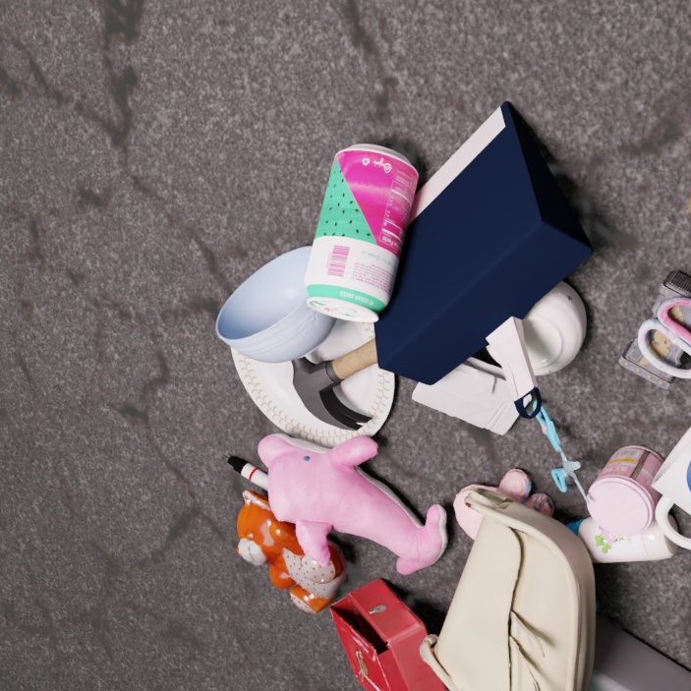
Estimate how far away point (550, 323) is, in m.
0.87
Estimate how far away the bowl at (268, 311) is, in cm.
99.9
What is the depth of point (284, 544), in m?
1.16
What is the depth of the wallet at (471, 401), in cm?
97.1
